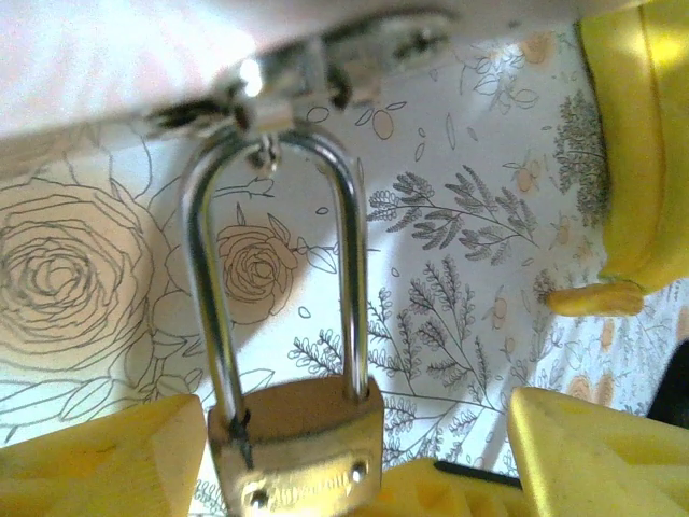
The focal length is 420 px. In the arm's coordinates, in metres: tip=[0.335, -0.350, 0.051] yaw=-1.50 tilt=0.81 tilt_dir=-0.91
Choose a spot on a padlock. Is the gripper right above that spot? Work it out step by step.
Padlock: at (297, 447)
Going straight down, the gripper lands at: (356, 412)
Offset right in the picture ≈ -0.018 m
Offset up in the picture ≈ -0.001 m
Picture right, in the arm's axes = (cos(yaw), sin(yaw)) = (cos(-1.50), sin(-1.50)) = (0.071, -0.997)
Picture up, in the arm's axes = (-sin(yaw), cos(yaw)) = (0.997, 0.071)
Move = offset right × picture right + offset up × picture up = -0.018 × (0.071, -0.997) + (-0.001) × (0.997, 0.071) = (-0.002, 0.018) m
Goal = tip + move = (0.335, -0.350) + (-0.002, 0.018) = (0.333, -0.332) m
Length of the move = √((-0.002)² + 0.018²) = 0.018 m
Lined up (within 0.02 m)? 0.018 < 0.02, so yes
